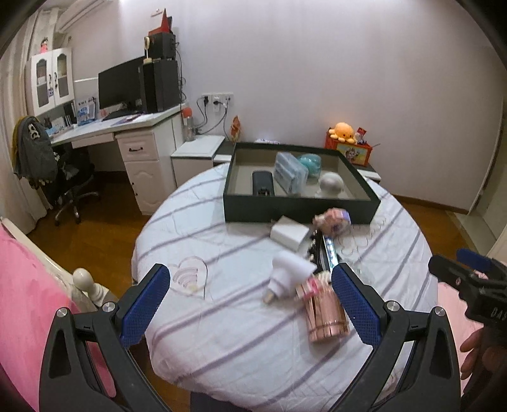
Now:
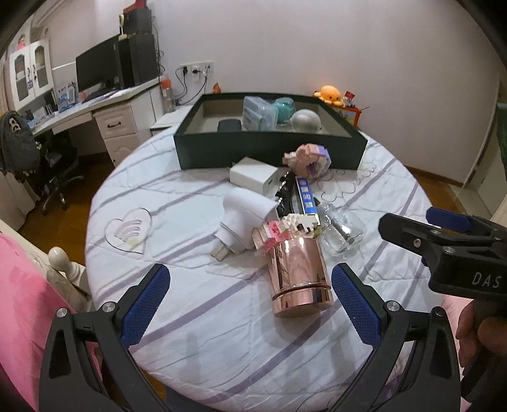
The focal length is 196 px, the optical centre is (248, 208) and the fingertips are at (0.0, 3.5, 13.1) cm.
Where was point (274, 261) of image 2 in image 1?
[311, 306]
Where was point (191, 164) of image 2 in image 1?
[235, 218]
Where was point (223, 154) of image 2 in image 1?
[264, 213]
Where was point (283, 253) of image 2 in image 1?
[317, 301]
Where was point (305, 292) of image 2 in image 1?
[332, 328]
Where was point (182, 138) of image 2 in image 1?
[230, 197]
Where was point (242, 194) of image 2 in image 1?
[289, 258]
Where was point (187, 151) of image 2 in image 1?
[233, 209]
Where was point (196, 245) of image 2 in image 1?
[249, 292]
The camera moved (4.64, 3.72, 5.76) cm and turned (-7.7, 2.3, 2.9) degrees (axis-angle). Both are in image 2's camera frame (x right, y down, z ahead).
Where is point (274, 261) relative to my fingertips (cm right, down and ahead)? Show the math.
In image 1: (311, 306)
Lens distortion: too large to triangulate
Depth ≈ 14.1 cm
Right of the camera = (x - centre x) × depth / focal length = (274 - 248) × 14.1 / 196 = 1.9 cm
Down from the camera = (y - centre y) × depth / focal length = (261 - 208) × 14.1 / 196 = 3.8 cm
From the fingertips = (right, down, depth) - fingertips = (1.9, 3.8, 14.1) - (0.0, 3.5, 13.1) = (1.9, 0.3, 1.0) cm
Is that point where the fingertips would close? maybe
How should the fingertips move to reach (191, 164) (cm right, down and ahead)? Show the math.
In image 1: (235, 218)
Lens distortion: too large to triangulate
Depth ≈ 26.4 cm
Right of the camera ≈ -8.2 cm
Down from the camera ≈ -6.3 cm
From the fingertips = (right, down, depth) - fingertips = (-8.2, -6.3, 26.4) - (0.0, 3.5, 13.1) = (-8.2, -9.8, 13.3) cm
Is that point where the fingertips would close? no
